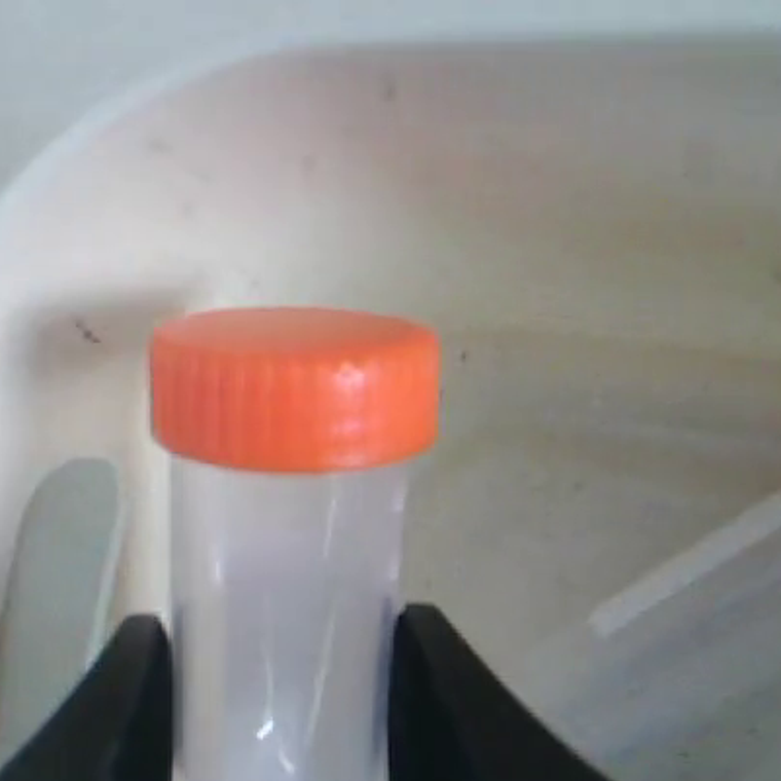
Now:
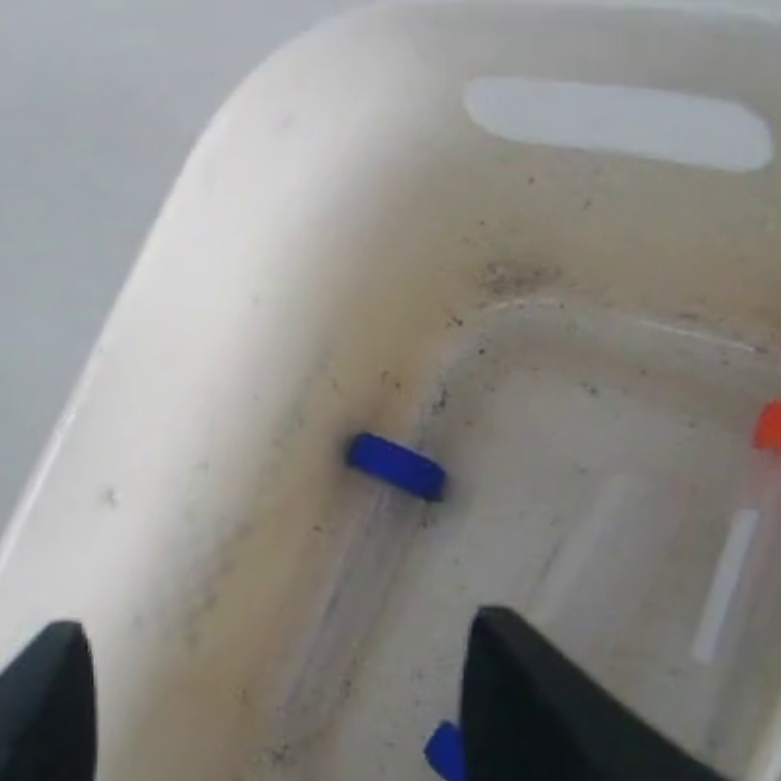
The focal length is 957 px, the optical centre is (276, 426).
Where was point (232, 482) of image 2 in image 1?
out of view
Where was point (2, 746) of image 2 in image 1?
on the gripper
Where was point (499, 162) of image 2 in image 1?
out of view
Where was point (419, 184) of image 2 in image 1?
out of view
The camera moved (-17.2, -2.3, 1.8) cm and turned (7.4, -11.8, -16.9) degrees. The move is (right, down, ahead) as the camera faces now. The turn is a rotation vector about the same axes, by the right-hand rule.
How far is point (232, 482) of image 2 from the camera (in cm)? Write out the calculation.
Same point in image 1: out of view, so can't triangulate
Depth by eye ~ 30.3 cm
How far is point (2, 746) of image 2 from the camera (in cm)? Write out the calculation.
Same point in image 1: it moves with the camera, so can't triangulate
Depth by eye ~ 8.7 cm
